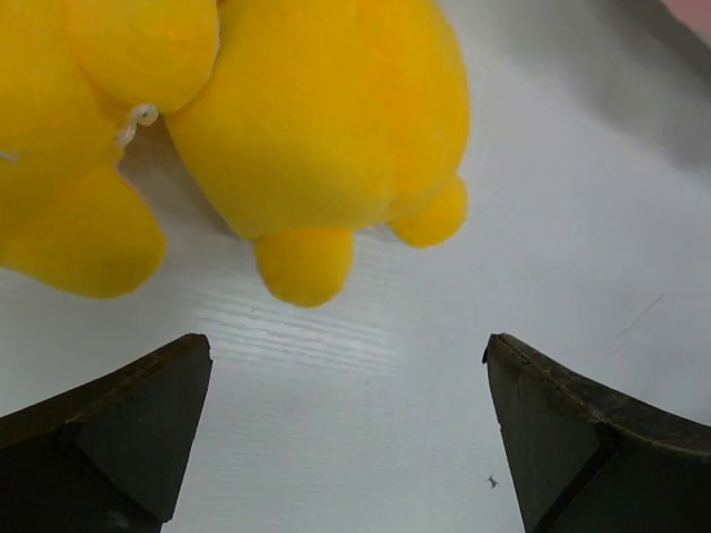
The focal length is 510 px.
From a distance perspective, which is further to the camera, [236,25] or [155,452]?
[236,25]

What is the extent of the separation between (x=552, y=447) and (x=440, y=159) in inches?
4.34

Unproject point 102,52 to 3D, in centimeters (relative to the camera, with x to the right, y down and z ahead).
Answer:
(-5.9, -5.0, 12.0)

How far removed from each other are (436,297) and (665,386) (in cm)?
27.7

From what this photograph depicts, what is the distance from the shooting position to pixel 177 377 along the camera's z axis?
0.413 ft

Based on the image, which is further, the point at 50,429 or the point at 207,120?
the point at 207,120

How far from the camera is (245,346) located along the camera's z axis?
0.241 metres

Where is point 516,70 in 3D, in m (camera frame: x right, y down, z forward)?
(0.088, -0.107, 0.277)

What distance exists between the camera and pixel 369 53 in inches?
5.95

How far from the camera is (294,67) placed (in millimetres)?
145

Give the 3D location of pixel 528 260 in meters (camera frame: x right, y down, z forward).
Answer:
(0.108, -0.004, 0.314)

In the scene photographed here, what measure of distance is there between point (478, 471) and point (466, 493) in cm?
1.7

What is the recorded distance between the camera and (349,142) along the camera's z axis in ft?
0.510

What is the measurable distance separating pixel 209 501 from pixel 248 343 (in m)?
0.085

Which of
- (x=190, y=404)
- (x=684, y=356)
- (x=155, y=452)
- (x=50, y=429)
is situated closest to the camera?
(x=50, y=429)

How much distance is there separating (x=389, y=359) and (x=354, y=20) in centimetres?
18.2

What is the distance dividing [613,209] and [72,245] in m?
0.325

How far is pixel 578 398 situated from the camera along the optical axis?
0.091m

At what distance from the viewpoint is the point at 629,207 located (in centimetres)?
34.7

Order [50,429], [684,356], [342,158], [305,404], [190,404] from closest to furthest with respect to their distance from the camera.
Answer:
[50,429], [190,404], [342,158], [305,404], [684,356]

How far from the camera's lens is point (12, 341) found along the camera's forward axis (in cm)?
19.6

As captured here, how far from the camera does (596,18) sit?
0.295 meters
